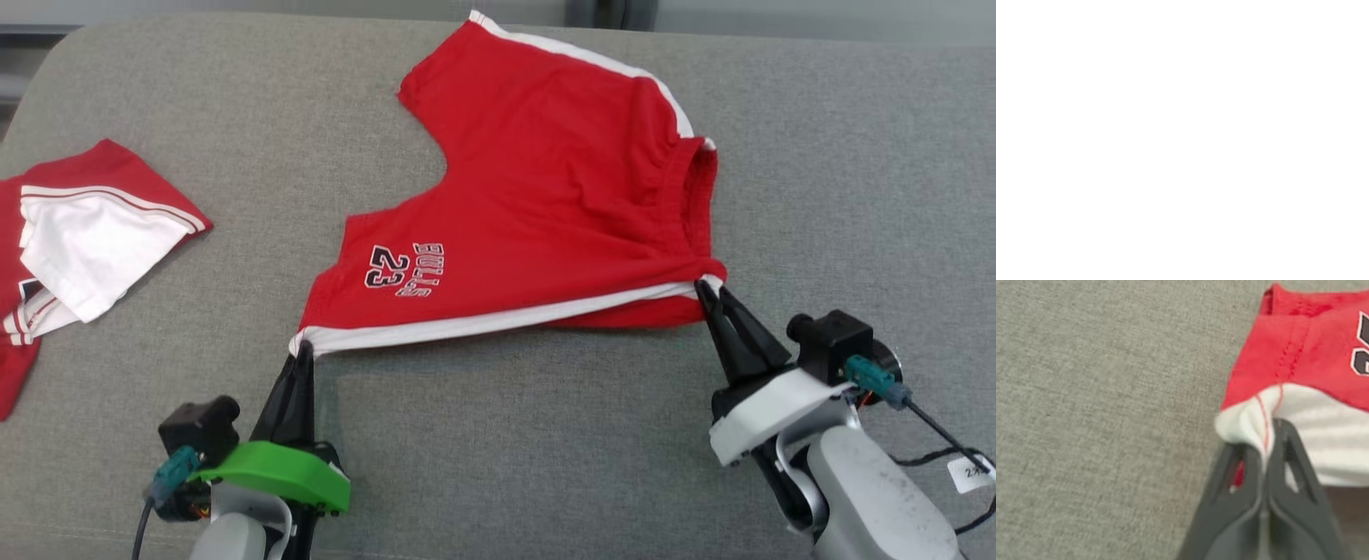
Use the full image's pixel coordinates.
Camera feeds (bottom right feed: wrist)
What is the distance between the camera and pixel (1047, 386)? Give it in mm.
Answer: 167 mm.
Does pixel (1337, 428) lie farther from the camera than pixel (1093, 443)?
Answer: No.
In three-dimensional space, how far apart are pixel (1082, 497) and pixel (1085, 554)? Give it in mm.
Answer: 18 mm.
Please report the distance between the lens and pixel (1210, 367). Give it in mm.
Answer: 185 mm.
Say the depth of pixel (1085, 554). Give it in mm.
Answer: 134 mm.
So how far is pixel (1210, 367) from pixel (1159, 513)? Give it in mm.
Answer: 67 mm.
